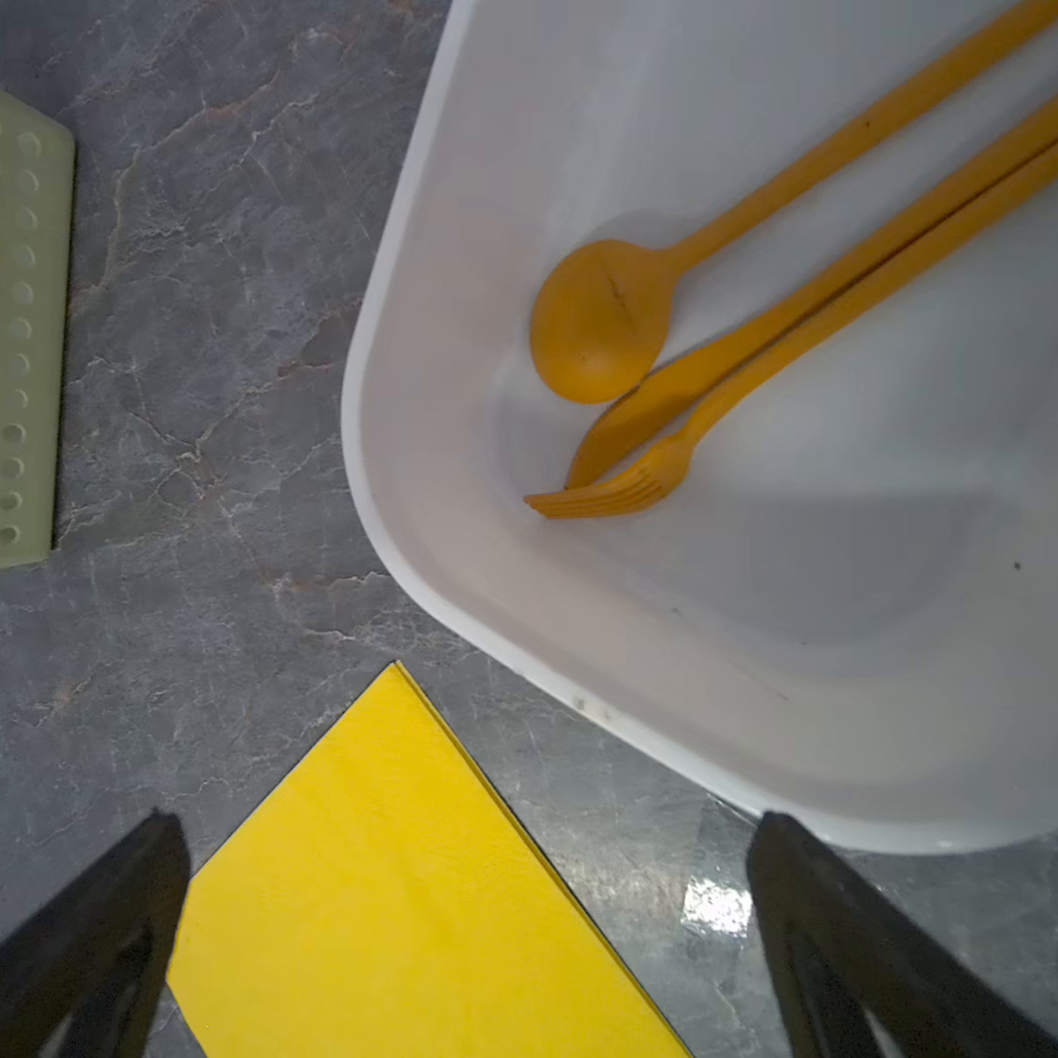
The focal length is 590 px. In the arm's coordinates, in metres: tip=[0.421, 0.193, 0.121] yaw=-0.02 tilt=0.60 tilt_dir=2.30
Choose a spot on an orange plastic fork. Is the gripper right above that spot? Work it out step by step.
Orange plastic fork: at (609, 495)
Where the gripper would land: (598, 665)
Offset right in the picture ≈ 0.006 m
Offset up in the picture ≈ 0.051 m
Picture right, in the arm's axes = (cos(yaw), sin(yaw)) = (cos(-0.02), sin(-0.02)) = (1.000, -0.020)
Picture up, in the arm's axes = (-sin(yaw), cos(yaw)) = (0.020, 1.000)
Move = offset right × picture right + offset up × picture up = 0.006 × (1.000, -0.020) + 0.051 × (0.020, 1.000) = (0.007, 0.051) m
New position = tip + move = (0.421, 0.193) + (0.007, 0.051) = (0.428, 0.244) m
Distance to move = √(0.007² + 0.051²) = 0.051 m
Lined up (within 0.02 m)? 0.051 ≥ 0.02, so no
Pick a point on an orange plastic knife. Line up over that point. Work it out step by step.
Orange plastic knife: at (665, 408)
Where the gripper would land: (598, 665)
Offset right in the picture ≈ 0.021 m
Offset up in the picture ≈ 0.074 m
Picture right, in the arm's axes = (cos(yaw), sin(yaw)) = (cos(-0.02), sin(-0.02)) = (1.000, -0.020)
Picture up, in the arm's axes = (-sin(yaw), cos(yaw)) = (0.020, 1.000)
Move = offset right × picture right + offset up × picture up = 0.021 × (1.000, -0.020) + 0.074 × (0.020, 1.000) = (0.022, 0.074) m
New position = tip + move = (0.421, 0.193) + (0.022, 0.074) = (0.443, 0.267) m
Distance to move = √(0.022² + 0.074²) = 0.077 m
Lined up to begin with (within 0.02 m)? 0.077 ≥ 0.02, so no
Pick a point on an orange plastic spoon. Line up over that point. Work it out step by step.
Orange plastic spoon: at (600, 329)
Where the gripper would land: (598, 665)
Offset right in the picture ≈ 0.004 m
Offset up in the picture ≈ 0.095 m
Picture right, in the arm's axes = (cos(yaw), sin(yaw)) = (cos(-0.02), sin(-0.02)) = (1.000, -0.020)
Picture up, in the arm's axes = (-sin(yaw), cos(yaw)) = (0.020, 1.000)
Move = offset right × picture right + offset up × picture up = 0.004 × (1.000, -0.020) + 0.095 × (0.020, 1.000) = (0.006, 0.095) m
New position = tip + move = (0.421, 0.193) + (0.006, 0.095) = (0.427, 0.288) m
Distance to move = √(0.006² + 0.095²) = 0.095 m
Lined up to begin with (within 0.02 m)? 0.095 ≥ 0.02, so no
